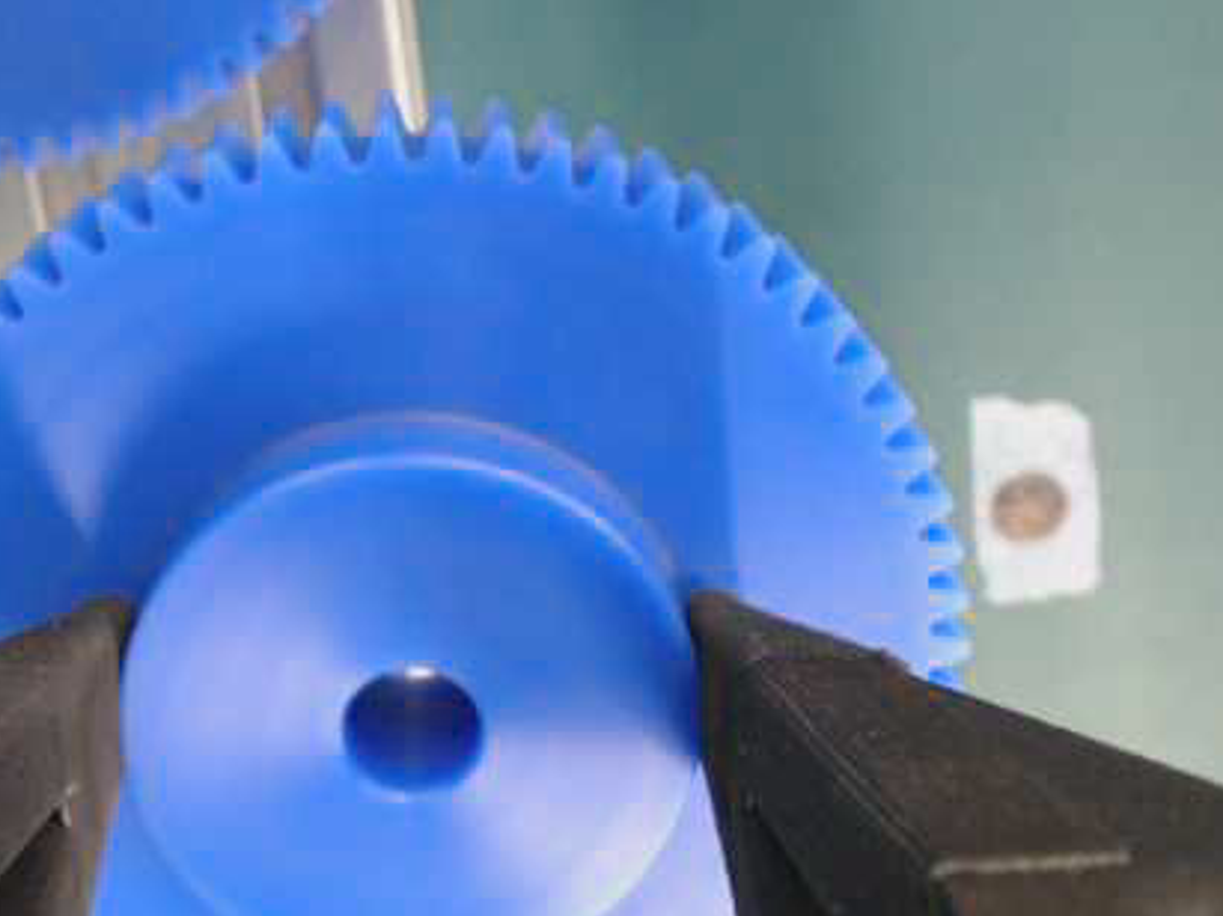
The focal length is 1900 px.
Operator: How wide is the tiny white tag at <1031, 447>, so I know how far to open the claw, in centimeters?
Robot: 1.9
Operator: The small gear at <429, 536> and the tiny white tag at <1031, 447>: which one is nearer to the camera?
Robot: small gear
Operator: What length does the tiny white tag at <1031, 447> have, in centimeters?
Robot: 3.1
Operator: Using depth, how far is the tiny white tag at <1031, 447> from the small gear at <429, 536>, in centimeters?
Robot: 16.0
